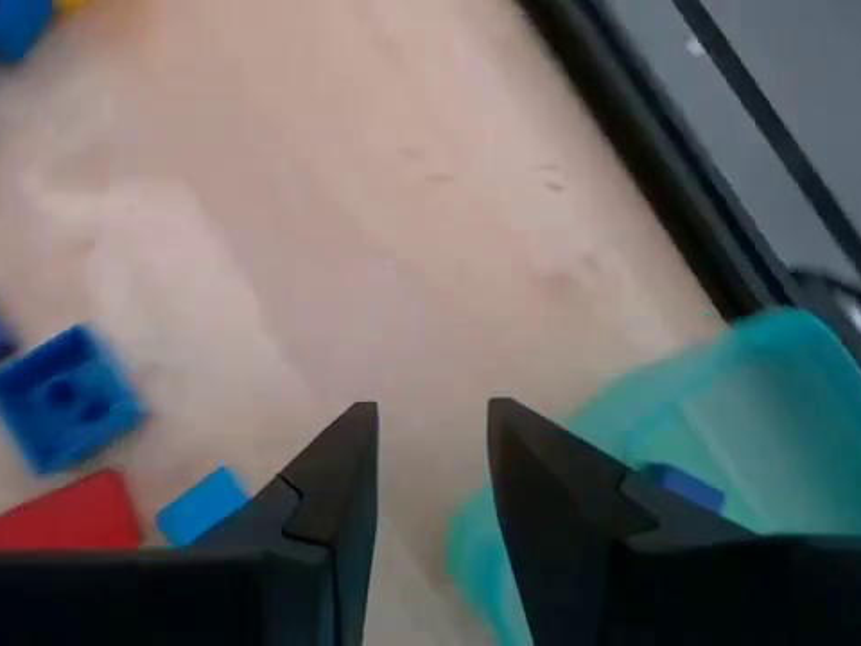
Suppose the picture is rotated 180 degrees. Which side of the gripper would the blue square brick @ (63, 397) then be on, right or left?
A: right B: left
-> A: right
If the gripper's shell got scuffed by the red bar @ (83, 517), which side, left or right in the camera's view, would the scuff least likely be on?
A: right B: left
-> A: right
